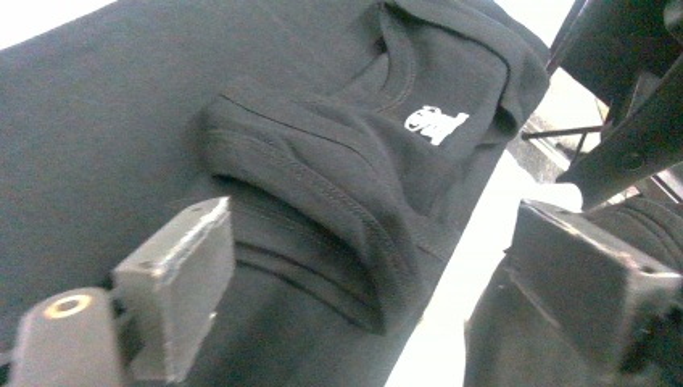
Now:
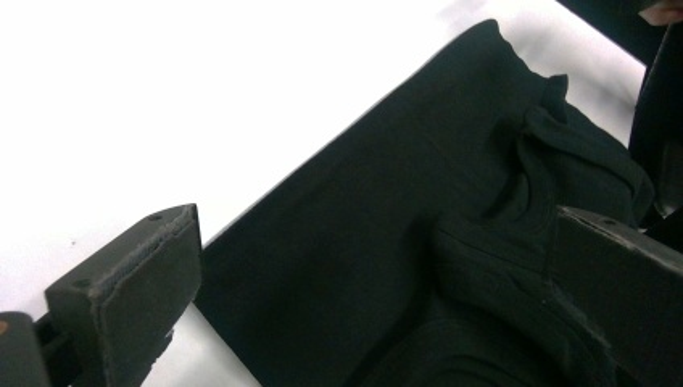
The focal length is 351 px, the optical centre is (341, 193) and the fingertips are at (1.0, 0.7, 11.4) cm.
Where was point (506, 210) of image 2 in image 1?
[347, 88]
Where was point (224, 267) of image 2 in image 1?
out of view
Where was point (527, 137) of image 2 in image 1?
[389, 8]
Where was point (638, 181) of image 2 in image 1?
[517, 57]
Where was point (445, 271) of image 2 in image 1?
[210, 139]
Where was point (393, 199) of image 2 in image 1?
[193, 71]
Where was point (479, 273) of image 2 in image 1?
[244, 137]
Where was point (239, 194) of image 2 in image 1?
out of view
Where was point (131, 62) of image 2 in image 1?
out of view
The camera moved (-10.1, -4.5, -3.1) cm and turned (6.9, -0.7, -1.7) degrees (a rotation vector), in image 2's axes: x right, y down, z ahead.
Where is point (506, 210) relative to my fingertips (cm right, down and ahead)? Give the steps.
In image 1: (347, 88)
Lens distortion: small
Corrected for the turn = (347, 88) rotated by (-6.9, 0.7, 1.7) degrees = (353, 133)
Disparity in x = 353 - 506 = -153 px
Pixels from centre = 353 - 341 = 12 px
Depth = (focal length · move right - pixels from centre · move ahead) / disparity = (351 · (-10.1) - 12 · (-3.1)) / (-153) = (-3545.1 - (-37.2)) / (-153) = -3507.9 / (-153) = 22.9 cm
Right of the camera = (x - centre x) · depth / focal length = (506 - 341) · 22.9 / 351 = 10.8 cm
Down from the camera = (y - centre y) · depth / focal length = (210 - 193) · 22.9 / 351 = 1.1 cm
Offset = (right, down, depth) - fingertips = (10.8, 1.1, 22.9) - (1.0, 0.7, 11.4) = (9.8, 0.4, 11.5) cm
Between the fingers? no
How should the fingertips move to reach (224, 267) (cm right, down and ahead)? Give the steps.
In image 1: out of view, so can't triangulate
Depth by eye ≈ 16.4 cm
Right of the camera = (x - centre x) · depth / focal length = (224 - 341) · 16.4 / 351 = -5.5 cm
Down from the camera = (y - centre y) · depth / focal length = (267 - 193) · 16.4 / 351 = 3.5 cm
Offset = (right, down, depth) - fingertips = (-5.5, 3.5, 16.4) - (1.0, 0.7, 11.4) = (-6.5, 2.8, 5.0) cm
Between the fingers? no
